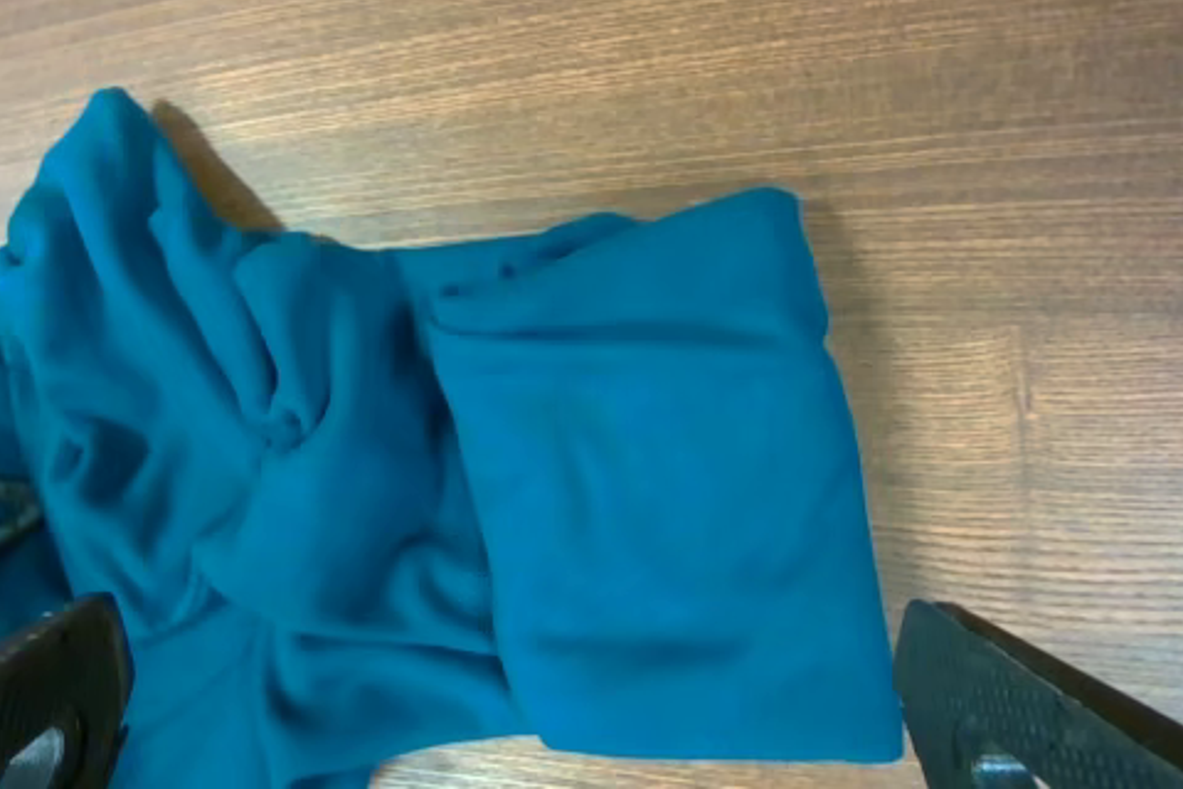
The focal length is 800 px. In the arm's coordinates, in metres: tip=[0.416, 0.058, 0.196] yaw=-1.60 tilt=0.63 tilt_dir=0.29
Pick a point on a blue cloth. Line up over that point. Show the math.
Blue cloth: at (447, 479)
Going straight down, the gripper lands at: (650, 537)
Error right in the picture ≈ -0.080 m
Error up in the picture ≈ 0.018 m
Picture right, in the arm's axes = (cos(yaw), sin(yaw)) = (cos(-1.60), sin(-1.60)) = (-0.029, -1.000)
Picture up, in the arm's axes = (-sin(yaw), cos(yaw)) = (1.000, -0.029)
Move = error right × picture right + error up × picture up = -0.080 × (-0.029, -1.000) + 0.018 × (1.000, -0.029) = (0.020, 0.079) m
Target = tip + move = (0.416, 0.058) + (0.020, 0.079) = (0.436, 0.137) m
Length of the move = √(0.020² + 0.079²) = 0.081 m
Lined up already (within 0.02 m)? 0.081 ≥ 0.02, so no
